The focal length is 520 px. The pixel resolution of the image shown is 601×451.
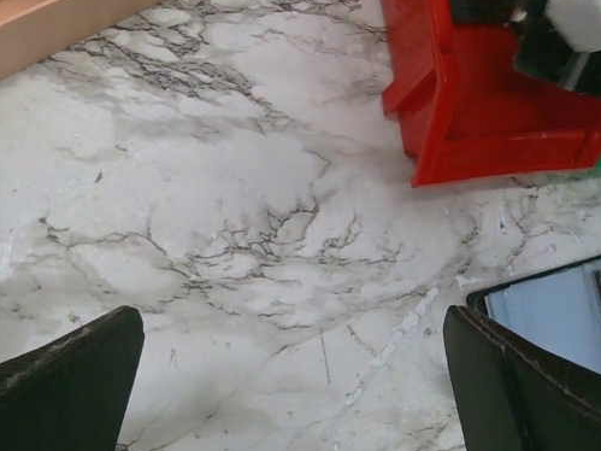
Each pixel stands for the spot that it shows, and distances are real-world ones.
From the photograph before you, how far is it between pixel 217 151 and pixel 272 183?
3.6cm

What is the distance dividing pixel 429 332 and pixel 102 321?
0.733 ft

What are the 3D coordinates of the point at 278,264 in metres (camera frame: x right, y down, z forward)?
(-0.012, 0.022, 0.296)

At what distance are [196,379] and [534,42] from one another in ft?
0.736

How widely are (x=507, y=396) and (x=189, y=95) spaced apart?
24.9 centimetres

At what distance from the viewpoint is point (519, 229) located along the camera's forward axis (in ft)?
1.082

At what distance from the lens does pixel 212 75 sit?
30.4 cm

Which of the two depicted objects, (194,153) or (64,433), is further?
(194,153)

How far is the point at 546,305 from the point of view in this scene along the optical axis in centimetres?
31.5

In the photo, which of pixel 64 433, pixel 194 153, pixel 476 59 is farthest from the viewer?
pixel 476 59

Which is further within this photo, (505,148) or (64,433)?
(505,148)

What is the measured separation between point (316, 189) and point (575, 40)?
0.156 metres

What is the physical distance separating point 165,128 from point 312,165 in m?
0.085

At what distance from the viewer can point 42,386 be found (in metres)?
0.093

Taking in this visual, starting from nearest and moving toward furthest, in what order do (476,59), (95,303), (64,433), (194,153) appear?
(64,433), (95,303), (194,153), (476,59)

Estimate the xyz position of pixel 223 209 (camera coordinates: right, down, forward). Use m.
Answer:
(-0.043, -0.009, 0.294)

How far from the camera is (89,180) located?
28.2 cm

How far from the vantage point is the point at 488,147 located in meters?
0.283

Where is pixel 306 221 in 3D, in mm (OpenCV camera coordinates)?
(4, -2, 303)

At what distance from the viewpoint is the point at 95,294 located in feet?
0.899

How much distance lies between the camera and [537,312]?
314mm

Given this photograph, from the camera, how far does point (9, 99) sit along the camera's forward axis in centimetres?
28.0

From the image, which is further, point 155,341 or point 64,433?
point 155,341
